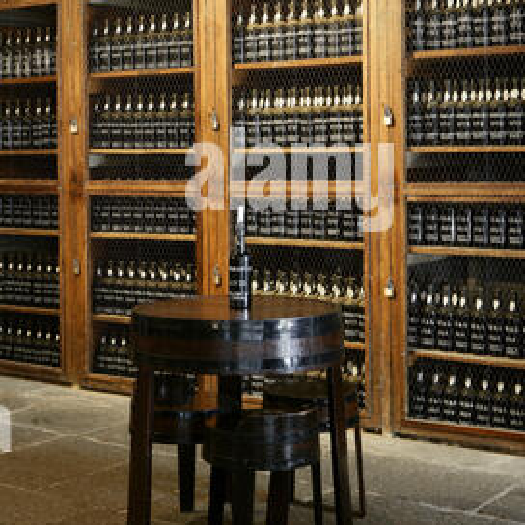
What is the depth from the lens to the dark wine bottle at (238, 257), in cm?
354.9
